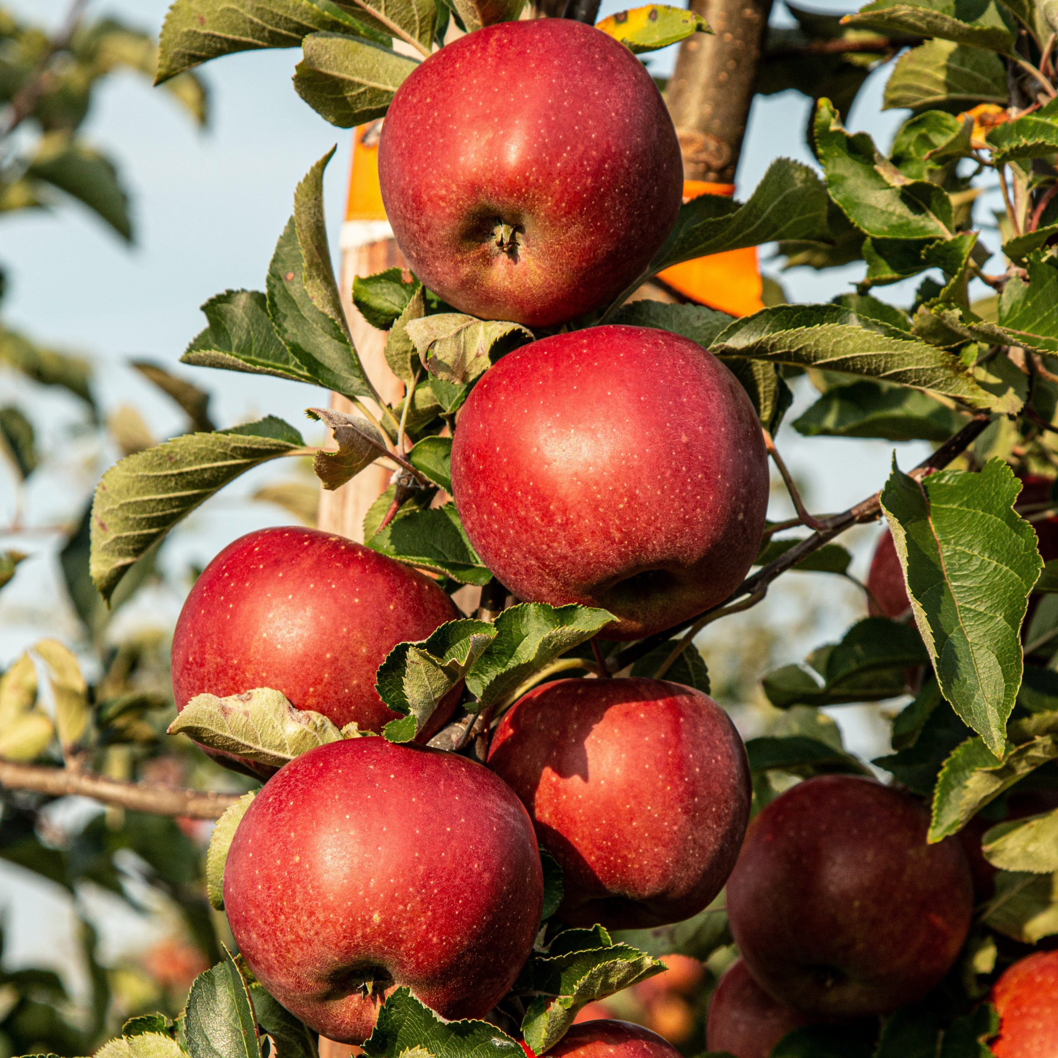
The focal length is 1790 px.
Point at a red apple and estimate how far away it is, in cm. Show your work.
Location: (613, 475)
Edges: (465, 405), (758, 545)
Size in the image = sqrt((758 - 465)^2 + (545 - 405)^2) = 325 px
Actual size ≈ 7.8 cm
Depth = focal length * actual size / size in the image = 1790 * 7.8 / 325 = 43.0 cm
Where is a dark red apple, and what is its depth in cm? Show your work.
Location: (383, 886)
Edges: (225, 892), (542, 876)
Size in the image = sqrt((542 - 225)^2 + (892 - 876)^2) = 317 px
Actual size ≈ 7.2 cm
Depth = focal length * actual size / size in the image = 1790 * 7.2 / 317 = 40.7 cm
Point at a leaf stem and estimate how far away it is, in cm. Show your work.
Location: (790, 484)
Edges: (762, 430), (813, 528)
Size in the image = sqrt((813 - 762)^2 + (528 - 430)^2) = 110 px
Actual size ≈ 3.0 cm
Depth = focal length * actual size / size in the image = 1790 * 3.0 / 110 = 48.8 cm
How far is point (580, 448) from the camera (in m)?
0.422
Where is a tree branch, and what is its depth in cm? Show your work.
Location: (806, 545)
Edges: (609, 669), (990, 418)
Size in the image = sqrt((990 - 609)^2 + (669 - 418)^2) = 456 px
Actual size ≈ 12.6 cm
Depth = focal length * actual size / size in the image = 1790 * 12.6 / 456 = 49.5 cm
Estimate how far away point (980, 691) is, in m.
0.432
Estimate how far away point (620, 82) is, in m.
0.445
